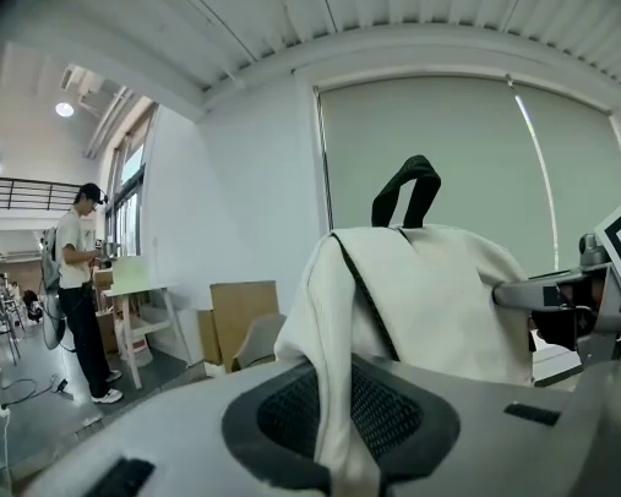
If you stretched a string from pixel x=263, y=309 straight to pixel x=192, y=347, how long would it be? No need to be exact. -> 0.9 m
closest to cam between pixel x=180, y=337 and pixel x=459, y=130? -> pixel x=459, y=130
the depth at pixel x=235, y=257? No need to be exact. -> 1.4 m
From where the camera sits, does pixel x=410, y=107 lie nearer than pixel x=192, y=347? Write 1 for yes and 0 for no. -> 1
Measure pixel x=410, y=107 to pixel x=299, y=126, straight line. No need to be exact. -> 0.9 m
From the camera, how far is pixel x=299, y=126? No need to be exact. -> 1.2 m
